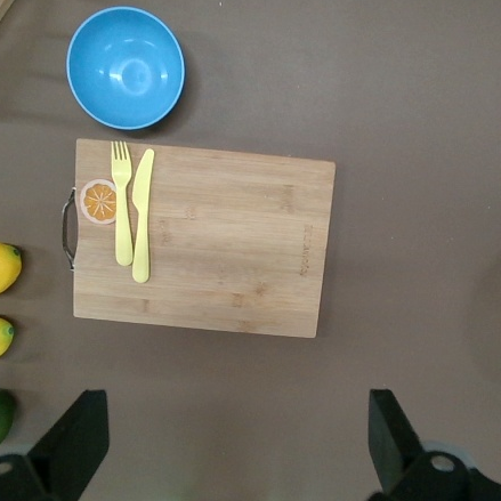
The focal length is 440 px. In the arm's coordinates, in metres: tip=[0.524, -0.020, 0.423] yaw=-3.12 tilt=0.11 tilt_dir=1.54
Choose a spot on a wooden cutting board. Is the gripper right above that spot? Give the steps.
Wooden cutting board: pixel (239, 220)
Going straight down, the gripper lands at: (261, 215)
Offset right in the image: about -0.028 m
Offset up in the image: about -0.006 m
Image right, in the arm's axes = (cos(yaw), sin(yaw)) = (cos(-3.12), sin(-3.12)) = (-1.000, -0.022)
Image up, in the arm's axes = (-sin(yaw), cos(yaw)) = (0.022, -1.000)
Move = offset right * image right + offset up * image up = -0.028 * (-1.000, -0.022) + (-0.006) * (0.022, -1.000) = (0.028, 0.007) m
New position = tip + move = (0.524, -0.020) + (0.028, 0.007) = (0.552, -0.013) m
Distance to move = sqrt(0.028^2 + 0.007^2) = 0.029 m
Lined up (within 0.02 m)? 0.029 >= 0.02, so no
